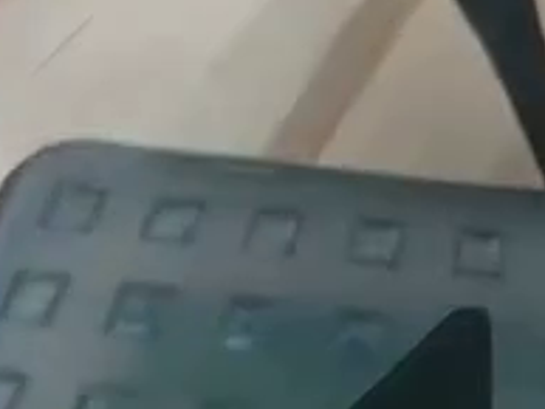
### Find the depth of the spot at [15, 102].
Roughly 277 millimetres.

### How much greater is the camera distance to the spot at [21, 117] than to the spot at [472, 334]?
Depth difference is 179 millimetres.

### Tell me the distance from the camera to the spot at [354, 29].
That's 282 millimetres.

